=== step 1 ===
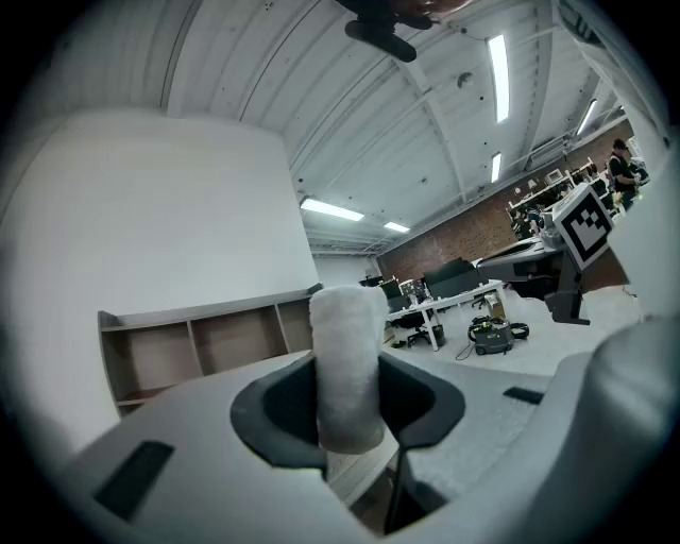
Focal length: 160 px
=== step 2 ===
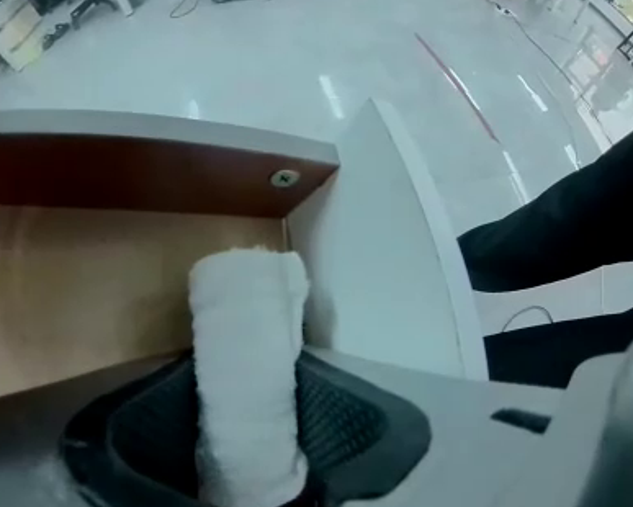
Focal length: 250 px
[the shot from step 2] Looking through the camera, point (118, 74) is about 2.7 feet away.
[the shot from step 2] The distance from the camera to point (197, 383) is 0.3 feet.
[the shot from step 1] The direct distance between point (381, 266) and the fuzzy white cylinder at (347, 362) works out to 20.2 feet.
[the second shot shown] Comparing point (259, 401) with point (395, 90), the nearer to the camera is point (259, 401).
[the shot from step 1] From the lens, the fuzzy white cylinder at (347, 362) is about 0.3 feet away.
